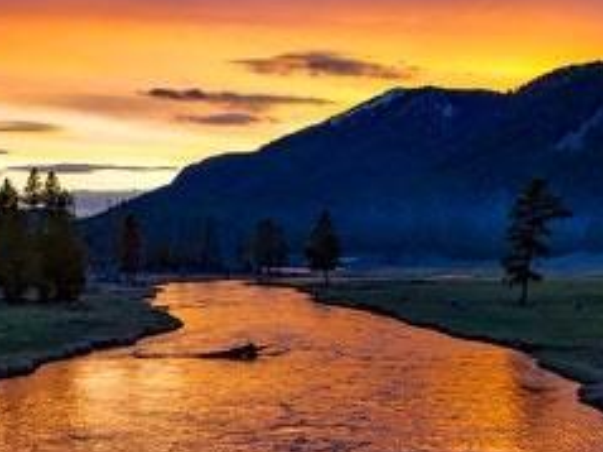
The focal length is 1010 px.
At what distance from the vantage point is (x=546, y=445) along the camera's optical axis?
43542 mm

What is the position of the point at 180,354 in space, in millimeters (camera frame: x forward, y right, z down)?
(75179, -9072, 9629)

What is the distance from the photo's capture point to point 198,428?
4603 cm

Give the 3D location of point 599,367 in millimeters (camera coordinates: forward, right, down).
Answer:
(67076, 18475, 8933)

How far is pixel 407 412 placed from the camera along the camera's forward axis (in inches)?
1988

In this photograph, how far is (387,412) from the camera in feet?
165

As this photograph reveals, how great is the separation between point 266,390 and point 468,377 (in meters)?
13.3

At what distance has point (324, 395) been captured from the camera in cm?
5561

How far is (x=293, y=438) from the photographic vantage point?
43.9 m

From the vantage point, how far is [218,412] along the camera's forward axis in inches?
1968

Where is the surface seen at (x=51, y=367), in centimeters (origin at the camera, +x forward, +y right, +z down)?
(6858, -1727, 981)

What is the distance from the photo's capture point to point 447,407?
171 feet

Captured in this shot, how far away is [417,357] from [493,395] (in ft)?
56.7

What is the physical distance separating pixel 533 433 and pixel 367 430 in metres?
7.17

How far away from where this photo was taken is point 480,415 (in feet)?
164

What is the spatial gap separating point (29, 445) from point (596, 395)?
30.3m
